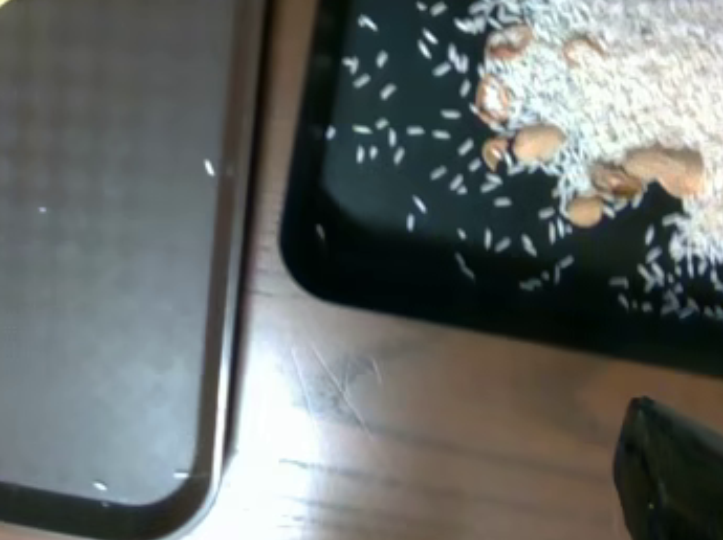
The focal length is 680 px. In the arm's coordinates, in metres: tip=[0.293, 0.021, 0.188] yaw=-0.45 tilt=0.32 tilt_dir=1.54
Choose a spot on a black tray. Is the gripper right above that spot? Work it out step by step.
Black tray: pixel (378, 266)
Where the gripper would land: (331, 232)
Offset right in the image ≈ 0.020 m
Offset up in the image ≈ -0.014 m
Image right, in the arm's axes = (cos(yaw), sin(yaw)) = (cos(-0.45), sin(-0.45)) = (0.900, -0.435)
Image up, in the arm's axes = (-sin(yaw), cos(yaw)) = (0.435, 0.900)
Move = offset right × image right + offset up × image up = 0.020 × (0.900, -0.435) + (-0.014) × (0.435, 0.900) = (0.012, -0.021) m
Goal = tip + move = (0.293, 0.021) + (0.012, -0.021) = (0.305, 0.000) m
Distance to move = √(0.012² + (-0.021)²) = 0.024 m
Lined up (within 0.02 m)? 0.024 ≥ 0.02, so no
